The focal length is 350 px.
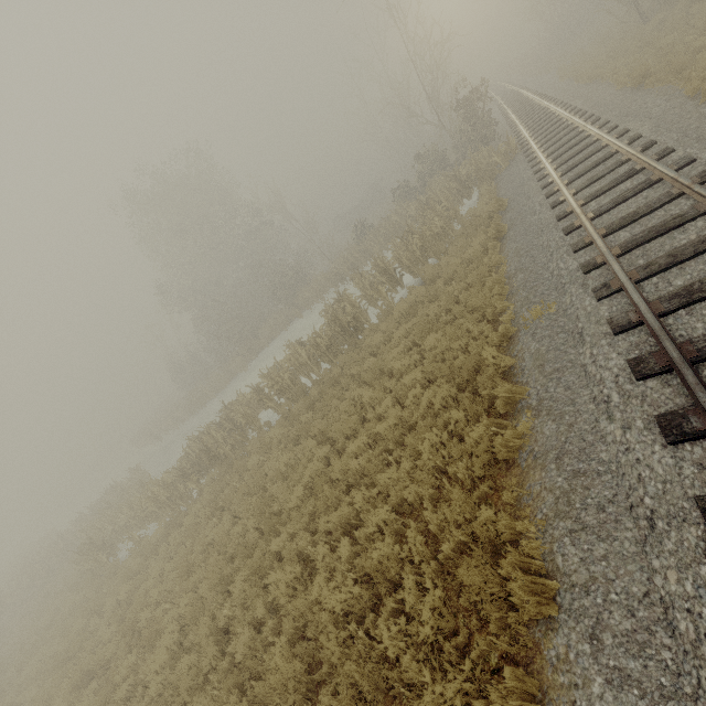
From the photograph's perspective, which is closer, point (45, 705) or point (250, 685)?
point (250, 685)

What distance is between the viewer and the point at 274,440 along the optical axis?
42.9ft

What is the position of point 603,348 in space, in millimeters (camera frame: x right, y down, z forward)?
(3827, -76, 5383)

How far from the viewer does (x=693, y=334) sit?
454 centimetres

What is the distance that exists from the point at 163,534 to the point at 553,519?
15.6m

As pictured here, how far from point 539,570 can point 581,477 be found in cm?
124

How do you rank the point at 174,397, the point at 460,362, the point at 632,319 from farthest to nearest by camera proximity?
1. the point at 174,397
2. the point at 460,362
3. the point at 632,319

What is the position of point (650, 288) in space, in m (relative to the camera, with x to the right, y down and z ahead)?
(4.68, -1.02, 5.56)

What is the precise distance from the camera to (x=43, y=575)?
2470cm

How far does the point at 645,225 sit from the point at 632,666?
23.1 feet

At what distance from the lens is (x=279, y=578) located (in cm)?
714

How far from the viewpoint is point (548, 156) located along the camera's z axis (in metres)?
13.4

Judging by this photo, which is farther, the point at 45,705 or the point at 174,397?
the point at 174,397

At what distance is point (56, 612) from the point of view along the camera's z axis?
57.3 ft

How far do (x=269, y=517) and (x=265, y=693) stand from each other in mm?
4308

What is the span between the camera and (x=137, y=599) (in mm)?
10664

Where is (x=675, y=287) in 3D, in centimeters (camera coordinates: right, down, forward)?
(479, -97, 524)

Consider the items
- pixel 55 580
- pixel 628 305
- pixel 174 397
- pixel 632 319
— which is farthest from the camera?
pixel 174 397

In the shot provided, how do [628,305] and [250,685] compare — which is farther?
[250,685]

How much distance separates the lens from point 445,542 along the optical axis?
5535mm

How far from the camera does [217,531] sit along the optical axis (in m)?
11.0
